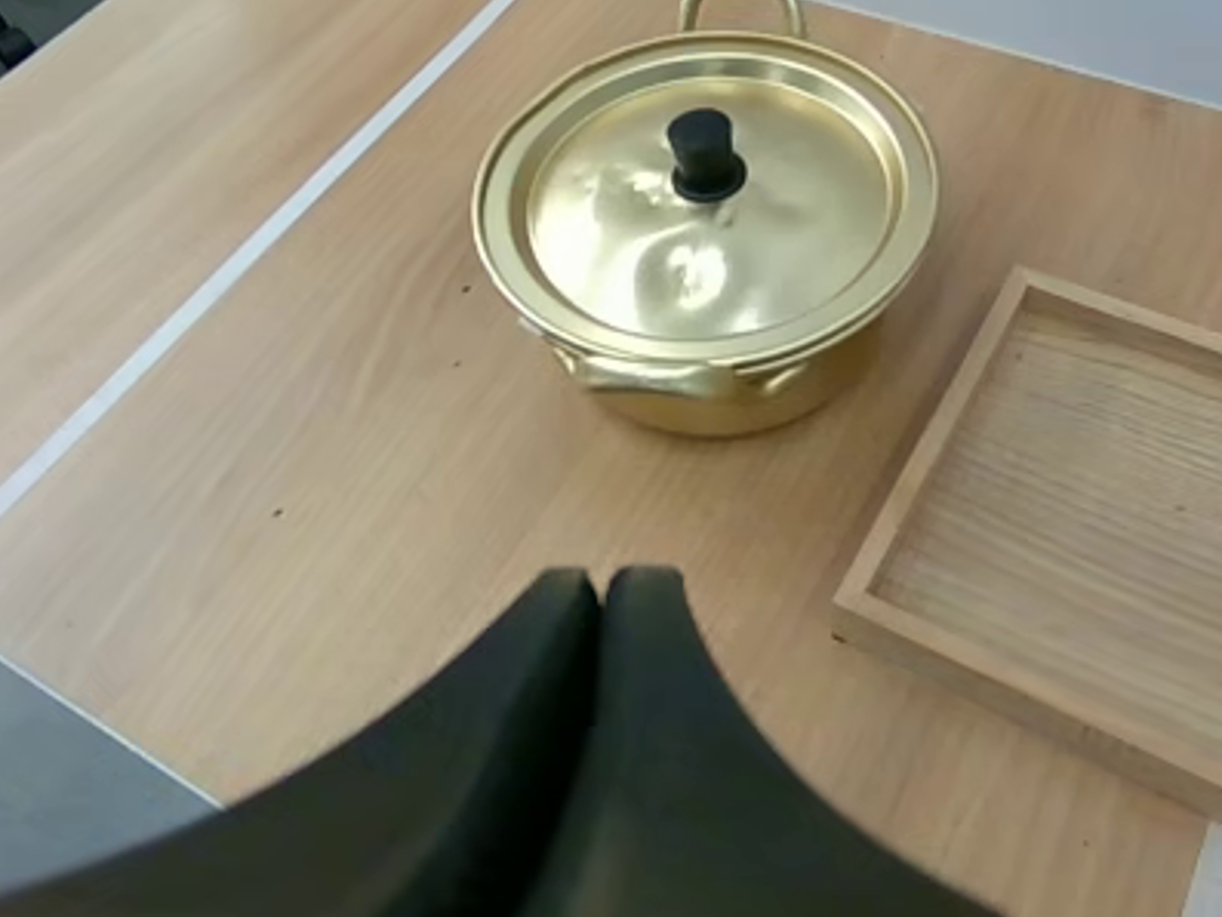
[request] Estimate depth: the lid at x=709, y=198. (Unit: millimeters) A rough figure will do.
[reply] 426 millimeters
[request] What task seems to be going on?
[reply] Possibly handling a lidded pot
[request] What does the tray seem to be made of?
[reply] The tray seems to be made of wood.
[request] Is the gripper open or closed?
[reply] Closed
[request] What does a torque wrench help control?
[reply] How tightly a bolt is turned
